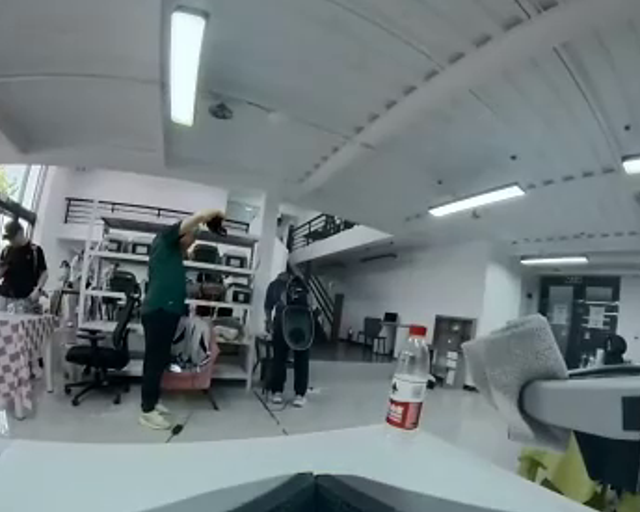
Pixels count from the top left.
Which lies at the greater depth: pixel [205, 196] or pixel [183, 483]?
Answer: pixel [205, 196]
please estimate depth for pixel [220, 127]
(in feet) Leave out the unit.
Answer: 10.0
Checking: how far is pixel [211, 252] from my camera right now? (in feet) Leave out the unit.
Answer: 10.9
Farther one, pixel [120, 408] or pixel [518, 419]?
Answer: pixel [120, 408]
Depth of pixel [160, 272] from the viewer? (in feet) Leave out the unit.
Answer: 6.6
